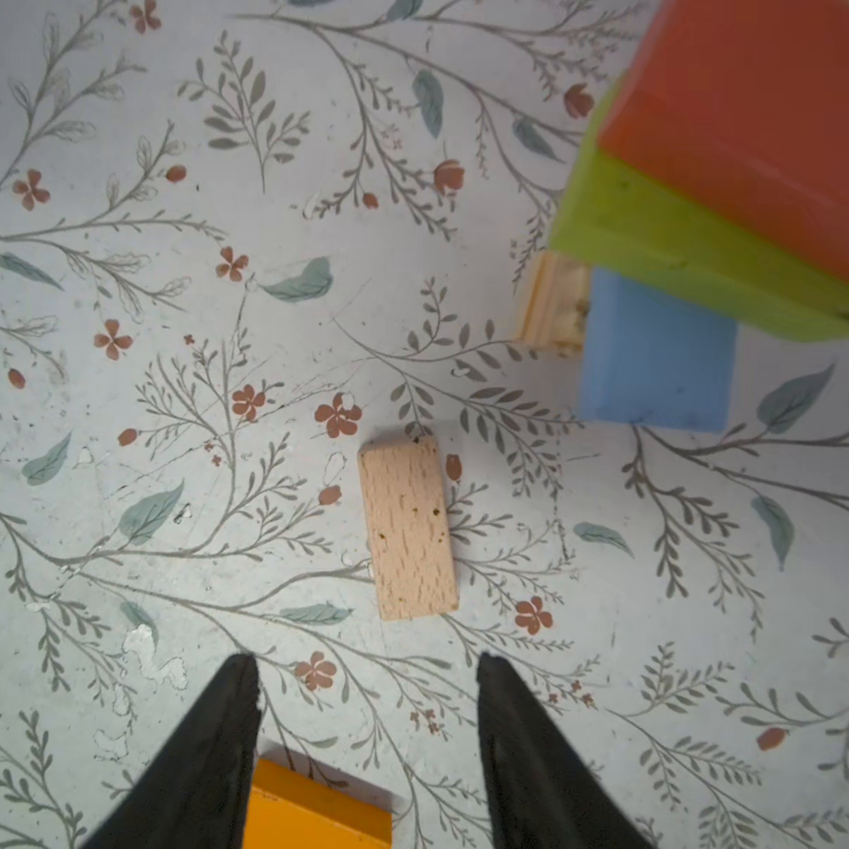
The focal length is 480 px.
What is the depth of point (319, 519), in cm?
18.7
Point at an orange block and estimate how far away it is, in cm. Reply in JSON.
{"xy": [794, 113], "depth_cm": 7.5}
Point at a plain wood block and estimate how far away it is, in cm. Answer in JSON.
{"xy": [397, 470], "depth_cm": 17.0}
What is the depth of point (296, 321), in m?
0.183
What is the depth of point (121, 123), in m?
0.182
